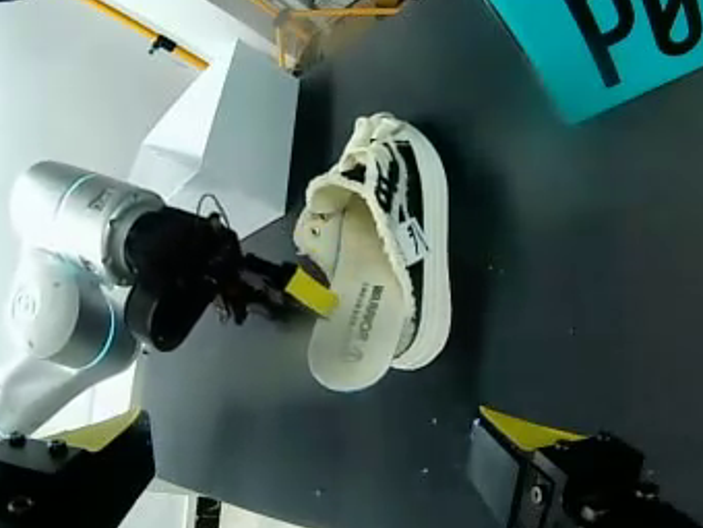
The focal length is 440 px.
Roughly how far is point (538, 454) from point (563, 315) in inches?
9.70

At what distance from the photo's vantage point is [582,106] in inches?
12.27

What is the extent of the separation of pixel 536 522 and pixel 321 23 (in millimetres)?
2593

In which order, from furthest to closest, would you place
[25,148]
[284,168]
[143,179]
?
1. [25,148]
2. [143,179]
3. [284,168]

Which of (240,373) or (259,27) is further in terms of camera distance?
(259,27)

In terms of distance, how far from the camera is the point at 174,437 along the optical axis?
23.75 inches

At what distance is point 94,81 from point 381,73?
67.49 inches

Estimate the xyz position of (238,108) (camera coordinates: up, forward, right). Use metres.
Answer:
(0.225, 0.587, -0.160)

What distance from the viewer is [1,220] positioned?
48.65 inches

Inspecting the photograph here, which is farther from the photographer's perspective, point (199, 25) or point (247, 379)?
point (199, 25)

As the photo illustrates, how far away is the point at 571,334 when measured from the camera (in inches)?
11.09

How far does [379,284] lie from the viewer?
13.62 inches

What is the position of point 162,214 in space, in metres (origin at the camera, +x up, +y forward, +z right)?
(0.044, 0.355, -0.165)

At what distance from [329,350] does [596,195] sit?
0.240 m

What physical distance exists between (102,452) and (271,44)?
8.272 feet

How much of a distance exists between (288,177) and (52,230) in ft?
1.156

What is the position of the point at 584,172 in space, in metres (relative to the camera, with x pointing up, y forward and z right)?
(0.073, 0.313, 0.190)

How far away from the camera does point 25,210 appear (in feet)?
1.185

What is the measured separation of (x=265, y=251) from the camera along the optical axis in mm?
600

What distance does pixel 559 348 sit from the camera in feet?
0.933

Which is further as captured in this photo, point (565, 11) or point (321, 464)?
point (321, 464)

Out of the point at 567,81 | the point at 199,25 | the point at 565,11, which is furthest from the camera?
the point at 199,25

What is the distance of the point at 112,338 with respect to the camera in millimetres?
395
